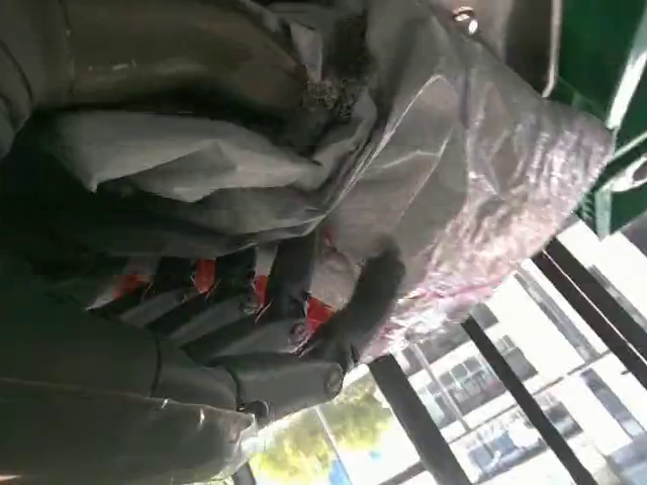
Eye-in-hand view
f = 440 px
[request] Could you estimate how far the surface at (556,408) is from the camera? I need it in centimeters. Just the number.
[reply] 244.7
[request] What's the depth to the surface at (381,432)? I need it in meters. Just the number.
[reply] 2.877
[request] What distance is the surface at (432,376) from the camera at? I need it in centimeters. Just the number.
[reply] 277.5
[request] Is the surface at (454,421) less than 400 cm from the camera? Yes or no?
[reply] yes
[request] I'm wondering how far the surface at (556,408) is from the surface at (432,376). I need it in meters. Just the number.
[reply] 0.685
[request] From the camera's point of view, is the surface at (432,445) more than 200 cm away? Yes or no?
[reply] yes
